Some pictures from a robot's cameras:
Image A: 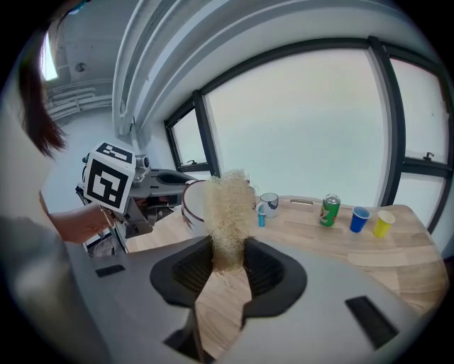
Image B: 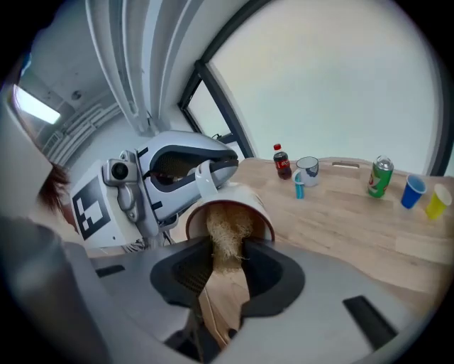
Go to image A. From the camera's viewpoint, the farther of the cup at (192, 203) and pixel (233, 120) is pixel (233, 120).
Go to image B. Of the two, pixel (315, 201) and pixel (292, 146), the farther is pixel (292, 146).
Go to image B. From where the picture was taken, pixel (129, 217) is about 86 millimetres away.
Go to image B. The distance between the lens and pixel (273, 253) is 66 millimetres.
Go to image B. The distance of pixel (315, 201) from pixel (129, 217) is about 445 millimetres.
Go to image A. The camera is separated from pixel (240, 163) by 1097 millimetres.
